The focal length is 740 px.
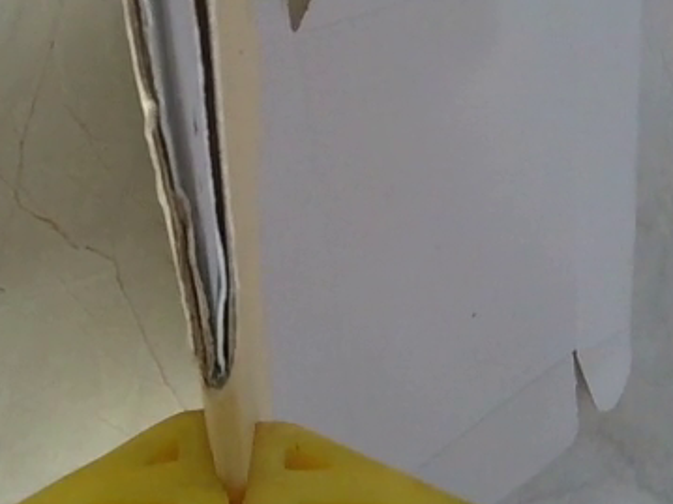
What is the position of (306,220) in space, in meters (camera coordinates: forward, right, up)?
(0.249, -0.010, 0.011)

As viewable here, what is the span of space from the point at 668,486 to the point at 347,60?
0.369 meters

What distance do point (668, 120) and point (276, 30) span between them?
26.1 centimetres

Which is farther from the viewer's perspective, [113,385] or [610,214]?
[610,214]

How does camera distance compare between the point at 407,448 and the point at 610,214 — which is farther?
the point at 610,214

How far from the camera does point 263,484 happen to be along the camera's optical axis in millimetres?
76

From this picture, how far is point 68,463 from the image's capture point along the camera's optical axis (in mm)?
212

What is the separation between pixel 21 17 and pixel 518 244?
23.0 cm

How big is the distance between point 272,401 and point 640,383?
10.28 inches

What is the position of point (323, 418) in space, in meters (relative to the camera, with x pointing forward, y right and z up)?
(0.274, -0.005, -0.060)

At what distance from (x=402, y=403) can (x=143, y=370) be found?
0.386 ft

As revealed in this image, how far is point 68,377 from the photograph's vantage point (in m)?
0.207

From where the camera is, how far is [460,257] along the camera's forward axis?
0.309 metres

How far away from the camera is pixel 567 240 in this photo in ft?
1.182

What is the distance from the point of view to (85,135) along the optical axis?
194mm

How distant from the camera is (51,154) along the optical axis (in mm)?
189

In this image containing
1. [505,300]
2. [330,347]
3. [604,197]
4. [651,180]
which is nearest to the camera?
[330,347]

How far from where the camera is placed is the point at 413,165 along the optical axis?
27.9cm

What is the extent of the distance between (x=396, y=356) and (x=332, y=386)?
3.3 centimetres

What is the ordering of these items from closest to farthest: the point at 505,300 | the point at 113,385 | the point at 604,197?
the point at 113,385, the point at 505,300, the point at 604,197

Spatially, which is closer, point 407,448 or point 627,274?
point 407,448

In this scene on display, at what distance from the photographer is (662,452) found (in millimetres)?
474

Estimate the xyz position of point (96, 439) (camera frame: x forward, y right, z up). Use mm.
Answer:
(217, -71, -56)
